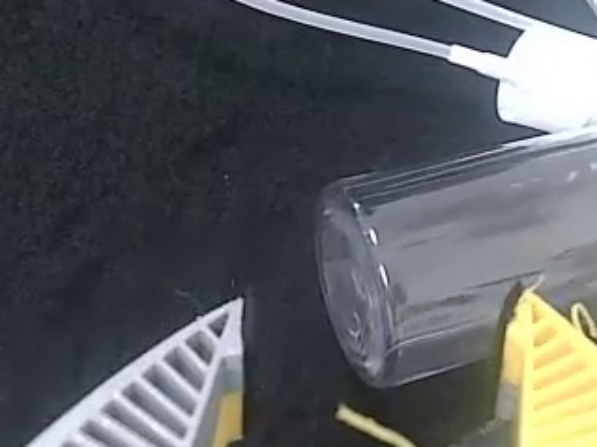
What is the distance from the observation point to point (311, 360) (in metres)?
0.186

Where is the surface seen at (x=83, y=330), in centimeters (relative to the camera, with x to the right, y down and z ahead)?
(-4.5, 2.2, 18.2)

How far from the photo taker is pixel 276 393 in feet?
0.599

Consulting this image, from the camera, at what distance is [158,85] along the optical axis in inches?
7.97

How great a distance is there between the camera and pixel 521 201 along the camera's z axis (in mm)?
169

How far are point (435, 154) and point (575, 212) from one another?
0.144 ft

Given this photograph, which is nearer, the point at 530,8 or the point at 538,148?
the point at 538,148

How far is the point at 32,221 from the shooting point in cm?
18.8

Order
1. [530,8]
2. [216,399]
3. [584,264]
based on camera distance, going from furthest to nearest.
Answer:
[530,8] > [584,264] > [216,399]

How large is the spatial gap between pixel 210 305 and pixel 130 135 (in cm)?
4.4

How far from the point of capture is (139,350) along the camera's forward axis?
0.181 m

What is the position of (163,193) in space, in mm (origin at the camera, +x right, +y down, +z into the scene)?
(-30, -7, 194)

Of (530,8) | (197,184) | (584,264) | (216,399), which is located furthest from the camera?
(530,8)

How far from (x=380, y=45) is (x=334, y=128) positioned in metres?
0.027

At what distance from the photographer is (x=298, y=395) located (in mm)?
183

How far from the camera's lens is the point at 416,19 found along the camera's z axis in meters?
0.218

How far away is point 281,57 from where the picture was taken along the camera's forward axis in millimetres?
209

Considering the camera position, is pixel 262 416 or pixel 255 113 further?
pixel 255 113

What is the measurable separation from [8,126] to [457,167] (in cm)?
10.0

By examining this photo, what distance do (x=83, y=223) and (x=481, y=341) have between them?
89 millimetres

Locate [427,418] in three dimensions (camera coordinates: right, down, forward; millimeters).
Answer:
(28, 43, 186)

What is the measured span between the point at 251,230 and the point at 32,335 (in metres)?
0.051
